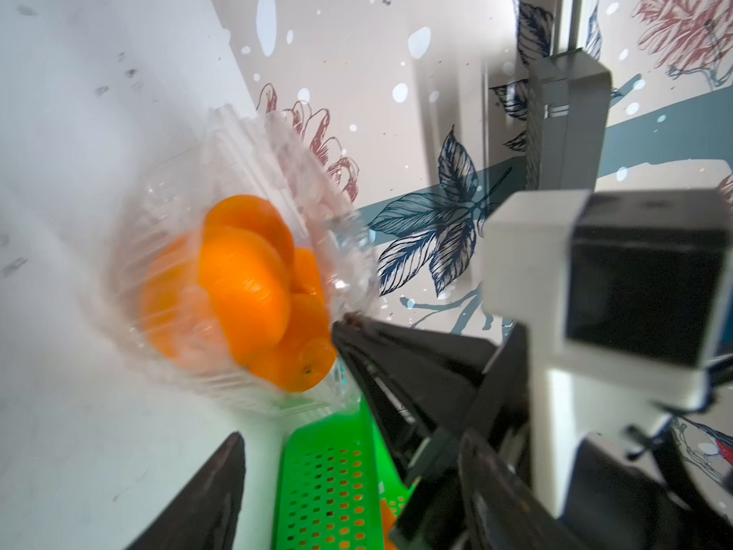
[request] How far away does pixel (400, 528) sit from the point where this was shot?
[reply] roughly 5.1 in
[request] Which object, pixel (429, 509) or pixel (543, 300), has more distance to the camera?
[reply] pixel (429, 509)
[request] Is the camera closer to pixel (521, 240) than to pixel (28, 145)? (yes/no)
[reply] yes
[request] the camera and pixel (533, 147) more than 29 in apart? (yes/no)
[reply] no
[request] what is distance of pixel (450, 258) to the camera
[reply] roughly 25.4 in
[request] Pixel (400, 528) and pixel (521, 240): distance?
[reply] roughly 4.7 in
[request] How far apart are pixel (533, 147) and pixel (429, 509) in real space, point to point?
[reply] roughly 16.4 in
